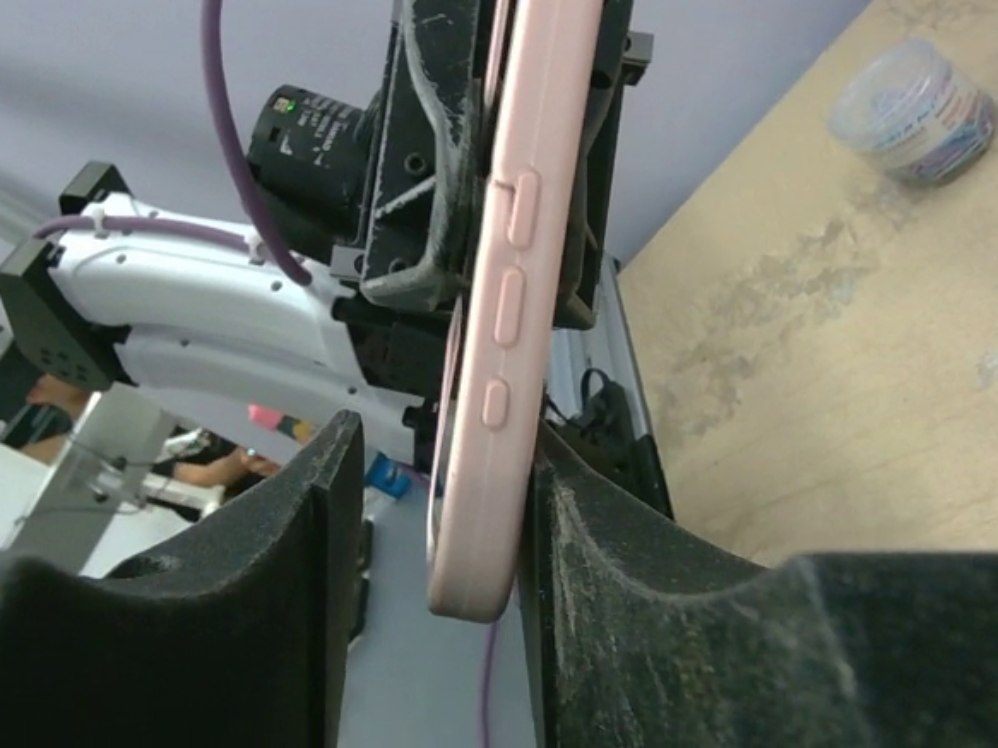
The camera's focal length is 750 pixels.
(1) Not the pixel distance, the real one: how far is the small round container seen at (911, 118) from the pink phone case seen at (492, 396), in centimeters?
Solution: Roughly 36.0cm
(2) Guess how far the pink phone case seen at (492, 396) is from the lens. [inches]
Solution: Roughly 4.1in
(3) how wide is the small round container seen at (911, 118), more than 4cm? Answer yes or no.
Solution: Yes
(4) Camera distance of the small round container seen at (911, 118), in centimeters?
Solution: Roughly 36.1cm
